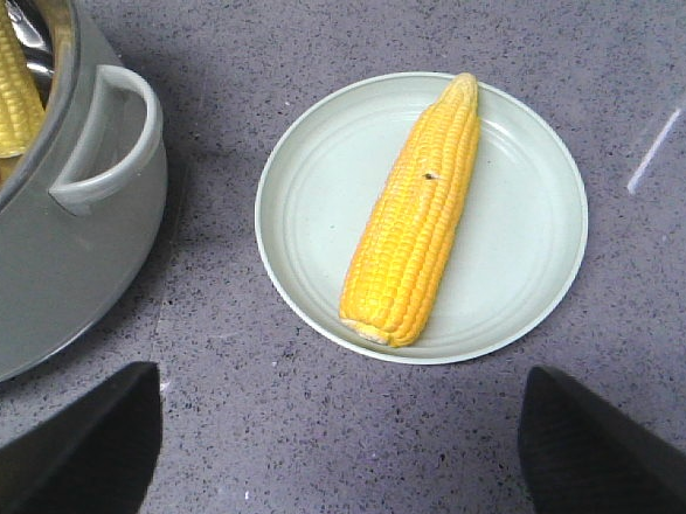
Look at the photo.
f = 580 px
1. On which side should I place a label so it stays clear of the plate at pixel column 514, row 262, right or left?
left
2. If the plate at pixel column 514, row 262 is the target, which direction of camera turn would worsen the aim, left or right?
left
